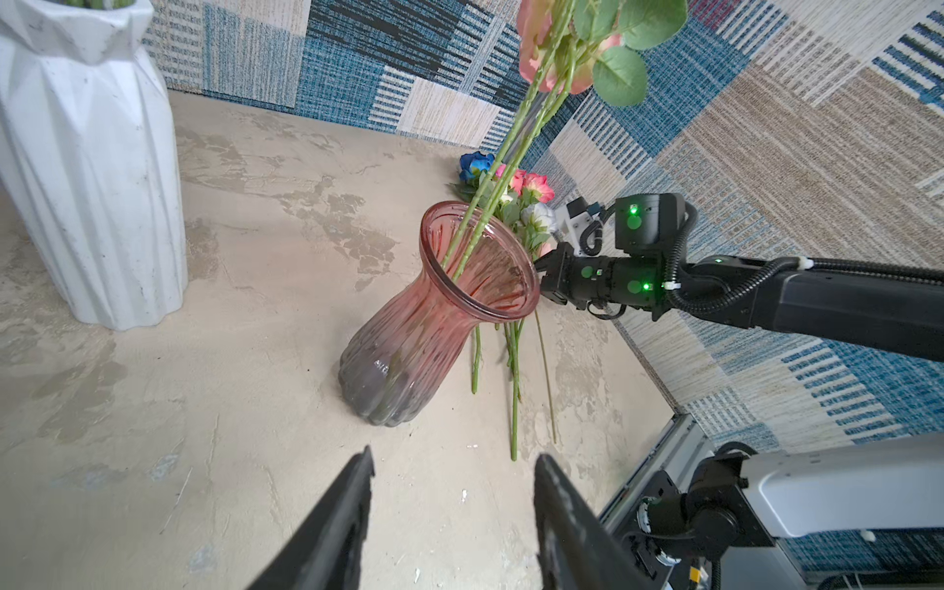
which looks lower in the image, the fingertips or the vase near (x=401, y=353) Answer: In the image, the fingertips appear lower than the vase near (x=401, y=353).
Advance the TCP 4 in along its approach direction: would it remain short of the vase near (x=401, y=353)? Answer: Yep.
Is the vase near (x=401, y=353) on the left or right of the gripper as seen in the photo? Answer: I'd say left.
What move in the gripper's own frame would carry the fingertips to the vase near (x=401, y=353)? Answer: Go 1.6 in to the left, 3.3 in down and 6.4 in forward.
